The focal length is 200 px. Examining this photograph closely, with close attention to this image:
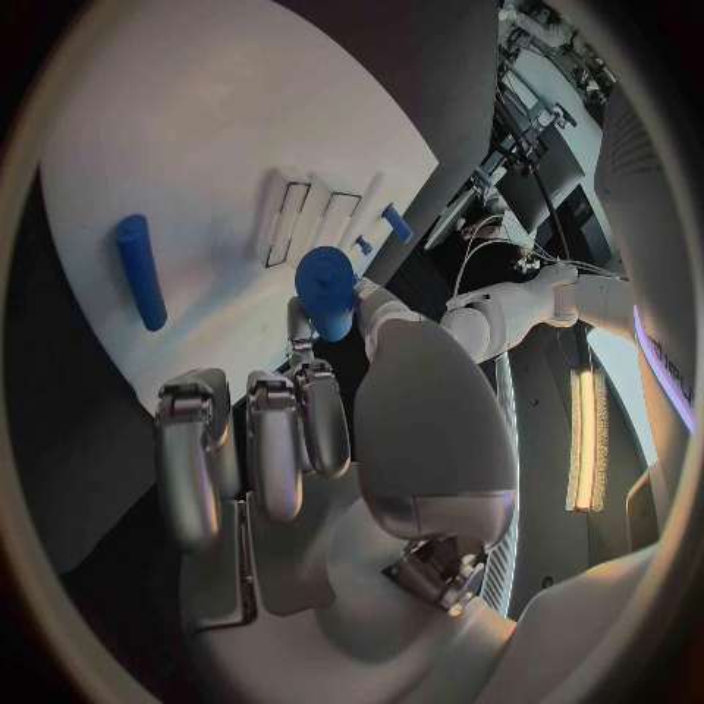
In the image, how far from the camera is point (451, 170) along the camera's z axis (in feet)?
1.030

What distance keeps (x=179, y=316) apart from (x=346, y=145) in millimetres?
148

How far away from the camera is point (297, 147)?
0.088 meters

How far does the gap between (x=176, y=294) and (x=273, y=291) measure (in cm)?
9.9

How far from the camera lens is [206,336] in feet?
0.460

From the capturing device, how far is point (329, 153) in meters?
0.107

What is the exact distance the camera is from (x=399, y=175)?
7.51 inches

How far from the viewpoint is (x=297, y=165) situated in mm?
97

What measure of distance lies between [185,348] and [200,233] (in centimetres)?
8.2

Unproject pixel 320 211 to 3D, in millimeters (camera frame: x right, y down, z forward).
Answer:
(-18, -78, 123)

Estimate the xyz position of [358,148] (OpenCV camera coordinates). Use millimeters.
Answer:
(9, -124, 120)

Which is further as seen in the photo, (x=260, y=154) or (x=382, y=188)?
(x=382, y=188)

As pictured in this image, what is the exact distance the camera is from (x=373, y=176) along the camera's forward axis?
161mm

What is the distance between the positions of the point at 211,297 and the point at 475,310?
36.4 cm

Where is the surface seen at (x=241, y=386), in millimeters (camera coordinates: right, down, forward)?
(-169, 44, 291)

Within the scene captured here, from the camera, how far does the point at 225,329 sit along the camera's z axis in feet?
0.519

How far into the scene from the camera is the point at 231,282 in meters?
0.127

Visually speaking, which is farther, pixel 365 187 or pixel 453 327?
pixel 453 327

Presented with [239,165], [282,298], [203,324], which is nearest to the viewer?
[239,165]

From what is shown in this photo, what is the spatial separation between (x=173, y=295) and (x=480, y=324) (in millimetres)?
378

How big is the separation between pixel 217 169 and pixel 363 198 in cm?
15.0

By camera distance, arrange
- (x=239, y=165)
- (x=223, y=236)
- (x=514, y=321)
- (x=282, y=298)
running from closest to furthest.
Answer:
(x=239, y=165) < (x=223, y=236) < (x=282, y=298) < (x=514, y=321)

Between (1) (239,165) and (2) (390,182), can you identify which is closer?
(1) (239,165)
